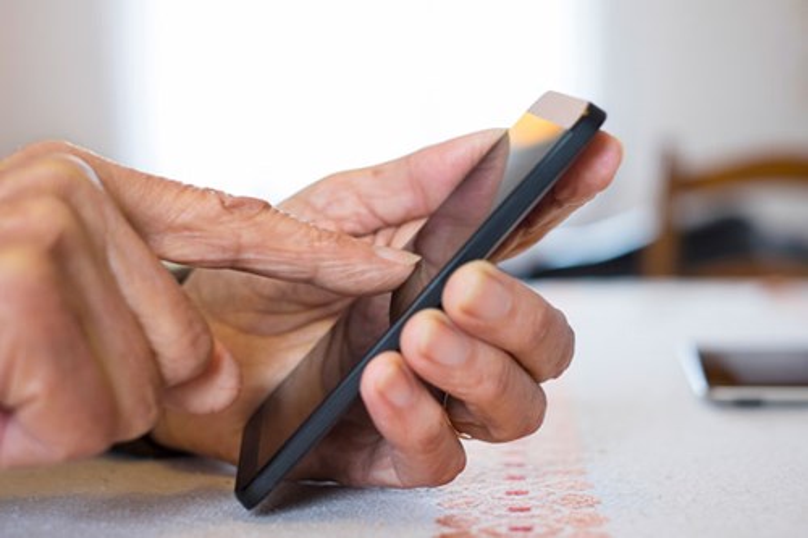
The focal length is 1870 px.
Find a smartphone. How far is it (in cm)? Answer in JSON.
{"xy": [424, 290], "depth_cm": 46.2}
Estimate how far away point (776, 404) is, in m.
0.625
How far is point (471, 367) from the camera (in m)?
0.472
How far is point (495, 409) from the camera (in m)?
0.490
